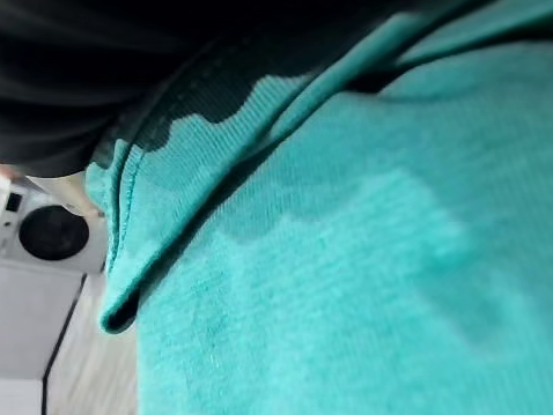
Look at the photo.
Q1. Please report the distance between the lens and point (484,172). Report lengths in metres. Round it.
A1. 0.05 m

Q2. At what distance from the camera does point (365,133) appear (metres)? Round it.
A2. 0.06 m

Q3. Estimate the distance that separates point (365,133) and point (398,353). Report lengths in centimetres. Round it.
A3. 4 cm

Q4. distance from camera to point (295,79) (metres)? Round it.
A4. 0.06 m

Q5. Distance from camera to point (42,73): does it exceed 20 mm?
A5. yes

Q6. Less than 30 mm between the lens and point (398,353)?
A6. no

